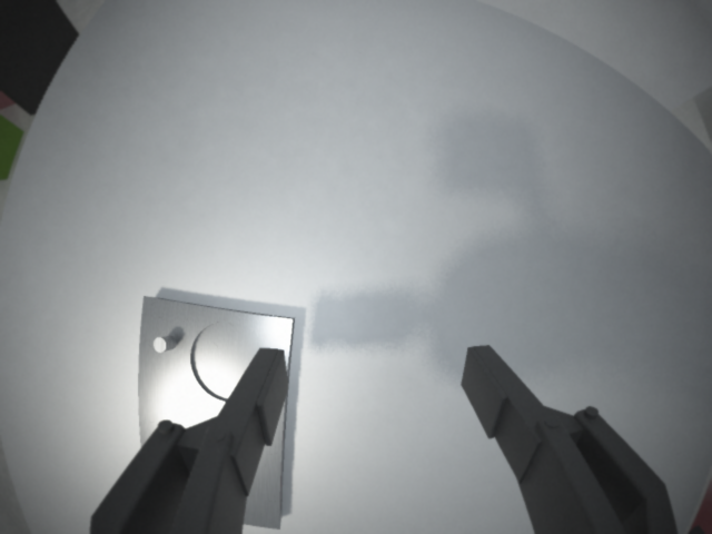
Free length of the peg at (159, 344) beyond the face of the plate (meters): 0.012
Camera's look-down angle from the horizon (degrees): 79
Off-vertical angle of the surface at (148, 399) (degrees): 90
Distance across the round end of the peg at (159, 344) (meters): 0.007
